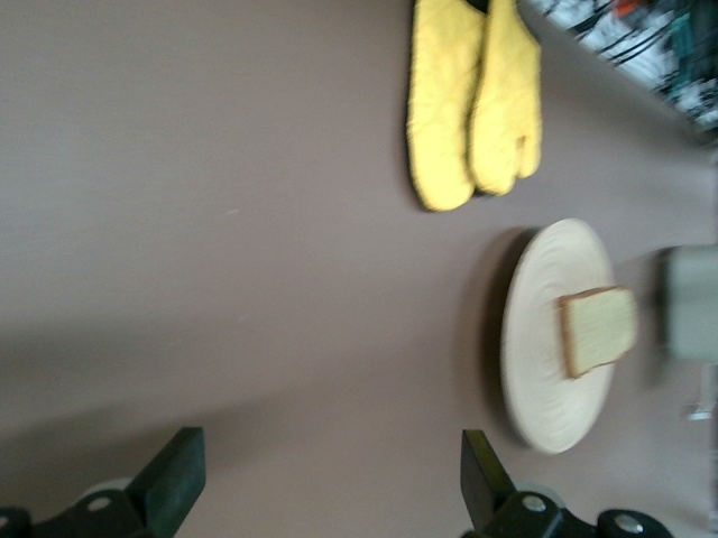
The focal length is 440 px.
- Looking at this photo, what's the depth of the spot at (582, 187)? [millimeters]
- Approximately 666mm
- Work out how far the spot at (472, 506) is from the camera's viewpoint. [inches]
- Approximately 5.2in
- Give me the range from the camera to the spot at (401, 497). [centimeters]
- Approximately 41.9cm
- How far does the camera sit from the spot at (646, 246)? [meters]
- Approximately 0.856m
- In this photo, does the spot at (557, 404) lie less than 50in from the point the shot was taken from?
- Yep
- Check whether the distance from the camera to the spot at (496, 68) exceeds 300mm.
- Yep
